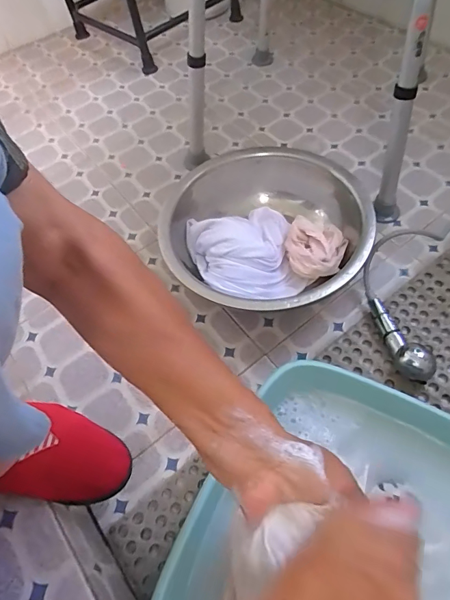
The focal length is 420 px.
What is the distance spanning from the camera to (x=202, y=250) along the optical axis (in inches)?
26.41

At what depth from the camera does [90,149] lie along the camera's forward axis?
0.903 meters

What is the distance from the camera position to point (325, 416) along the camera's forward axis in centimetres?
48.4

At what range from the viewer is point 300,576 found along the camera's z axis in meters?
0.284

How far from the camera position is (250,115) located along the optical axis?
3.011 feet

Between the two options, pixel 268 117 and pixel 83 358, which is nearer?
pixel 83 358

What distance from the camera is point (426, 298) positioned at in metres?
0.620

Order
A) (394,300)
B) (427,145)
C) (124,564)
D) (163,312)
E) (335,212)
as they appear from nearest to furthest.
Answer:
(163,312) < (124,564) < (394,300) < (335,212) < (427,145)

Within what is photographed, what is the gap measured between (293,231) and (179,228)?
0.193m

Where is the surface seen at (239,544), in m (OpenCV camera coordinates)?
(0.015, 0.232, 0.426)

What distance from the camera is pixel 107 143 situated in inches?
35.51

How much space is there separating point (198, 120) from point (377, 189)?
1.214 feet

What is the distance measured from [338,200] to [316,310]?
20.6 cm

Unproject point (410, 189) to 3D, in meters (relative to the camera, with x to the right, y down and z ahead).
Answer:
(0.349, -0.209, 0.752)

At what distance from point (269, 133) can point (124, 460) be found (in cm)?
69.0

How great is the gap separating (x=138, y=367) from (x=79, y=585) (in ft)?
0.753

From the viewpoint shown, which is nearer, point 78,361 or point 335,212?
point 78,361

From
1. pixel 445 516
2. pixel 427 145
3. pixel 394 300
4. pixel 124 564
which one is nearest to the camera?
pixel 445 516

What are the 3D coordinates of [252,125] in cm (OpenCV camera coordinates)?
(6.1, -39.2, 89.3)

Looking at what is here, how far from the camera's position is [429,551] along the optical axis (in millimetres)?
415

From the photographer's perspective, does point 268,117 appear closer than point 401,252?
No

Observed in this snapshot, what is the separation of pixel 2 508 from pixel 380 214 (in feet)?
2.143

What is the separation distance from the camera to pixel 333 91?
3.081 feet
